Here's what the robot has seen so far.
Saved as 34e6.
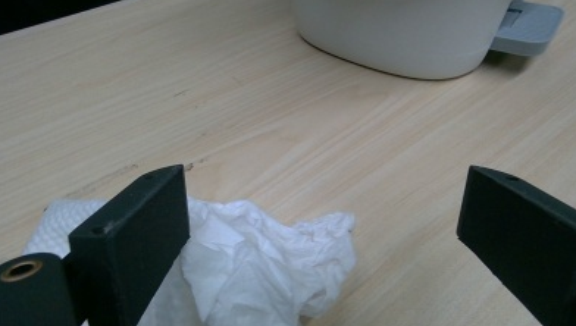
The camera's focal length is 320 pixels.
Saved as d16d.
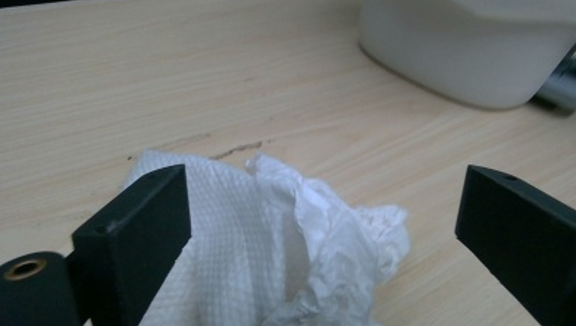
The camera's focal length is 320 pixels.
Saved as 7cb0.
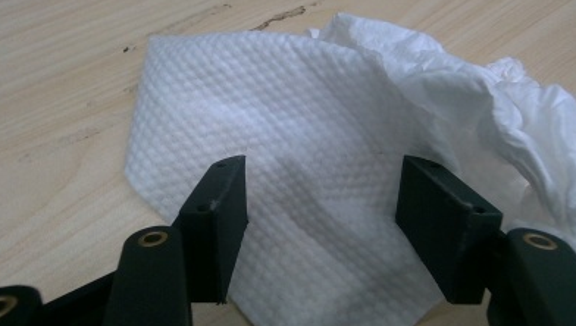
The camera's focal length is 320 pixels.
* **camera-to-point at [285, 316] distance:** 9.8 cm
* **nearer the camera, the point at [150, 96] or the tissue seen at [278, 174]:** the tissue seen at [278, 174]
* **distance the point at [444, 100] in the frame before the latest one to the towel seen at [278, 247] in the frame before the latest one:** 21.9 cm
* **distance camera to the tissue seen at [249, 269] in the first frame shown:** 10.2 cm
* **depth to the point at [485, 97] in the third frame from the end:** 22.5 cm
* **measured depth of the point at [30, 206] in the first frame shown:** 19.5 cm
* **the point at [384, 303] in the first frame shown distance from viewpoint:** 14.0 cm
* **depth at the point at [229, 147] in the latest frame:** 10.3 cm
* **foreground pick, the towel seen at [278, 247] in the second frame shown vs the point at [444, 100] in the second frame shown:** the towel seen at [278, 247] in the second frame shown
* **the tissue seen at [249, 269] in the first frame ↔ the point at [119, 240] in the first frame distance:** 4.8 cm
